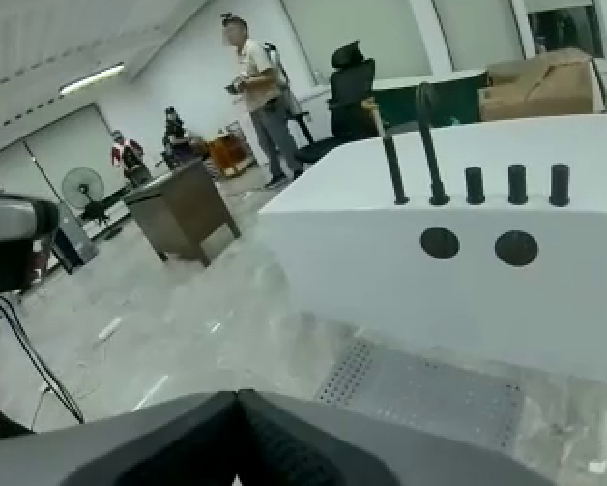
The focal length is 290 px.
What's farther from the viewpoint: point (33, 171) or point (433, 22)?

point (33, 171)

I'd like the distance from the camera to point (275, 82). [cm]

249

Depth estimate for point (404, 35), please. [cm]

294

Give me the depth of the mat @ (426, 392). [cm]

91

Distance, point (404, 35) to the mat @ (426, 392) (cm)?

353

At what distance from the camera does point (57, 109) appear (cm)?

390

